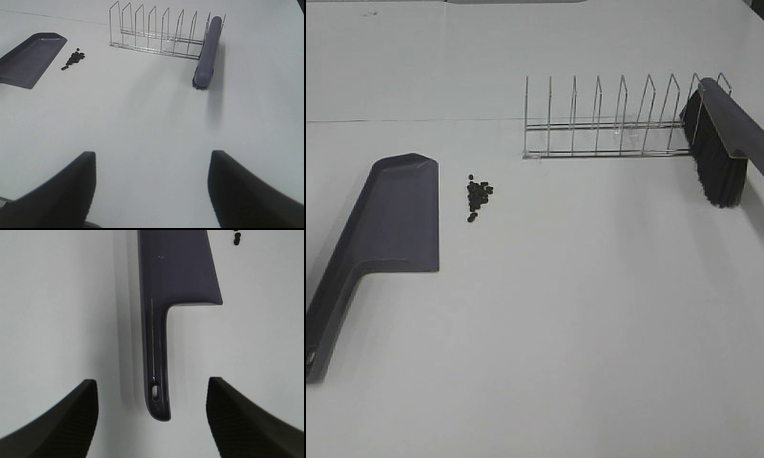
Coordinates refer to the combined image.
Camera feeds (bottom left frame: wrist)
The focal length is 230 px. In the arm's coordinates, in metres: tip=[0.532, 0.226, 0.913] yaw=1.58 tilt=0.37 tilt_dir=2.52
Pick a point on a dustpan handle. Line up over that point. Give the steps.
Dustpan handle: pixel (159, 368)
Going straight down, the gripper lands at: (115, 348)
Error right in the image ≈ 0.057 m
Error up in the image ≈ -0.027 m
Image right, in the arm's axes = (cos(yaw), sin(yaw)) = (cos(1.58), sin(1.58)) = (-0.009, 1.000)
Image up, in the arm's axes = (-sin(yaw), cos(yaw)) = (-1.000, -0.009)
Move = error right · image right + error up · image up = 0.057 · (-0.009, 1.000) + (-0.027) · (-1.000, -0.009) = (0.026, 0.057) m
Target = tip + move = (0.532, 0.226) + (0.026, 0.057) = (0.558, 0.283) m
Distance to move = √(0.026² + 0.057²) = 0.063 m
Lined up to begin with (within 0.02 m)? 0.063 ≥ 0.02, so no
